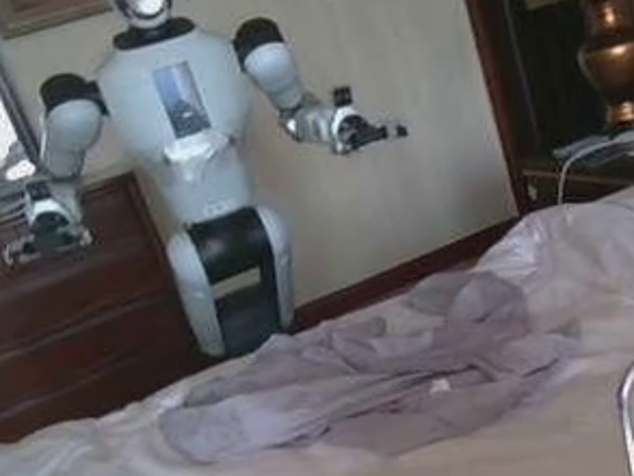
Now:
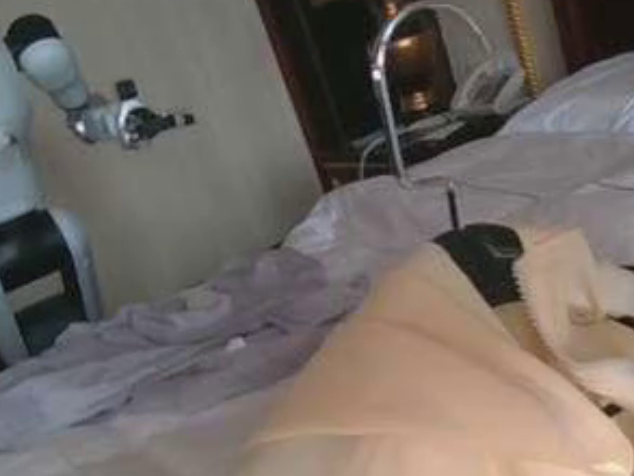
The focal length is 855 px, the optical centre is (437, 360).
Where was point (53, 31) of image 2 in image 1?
[277, 35]
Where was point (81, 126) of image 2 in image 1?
[292, 125]
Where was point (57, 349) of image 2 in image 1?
[258, 360]
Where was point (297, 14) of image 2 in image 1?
[505, 12]
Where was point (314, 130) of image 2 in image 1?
[509, 128]
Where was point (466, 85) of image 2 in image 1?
out of view
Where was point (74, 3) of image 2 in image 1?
out of view
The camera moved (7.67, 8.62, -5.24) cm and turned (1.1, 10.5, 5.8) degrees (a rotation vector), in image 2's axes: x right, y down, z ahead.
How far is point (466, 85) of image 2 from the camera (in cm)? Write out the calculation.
In image 1: out of view, so can't triangulate
Depth: about 243.3 cm
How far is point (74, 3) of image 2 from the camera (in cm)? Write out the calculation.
In image 1: out of view, so can't triangulate
Depth: about 319.8 cm
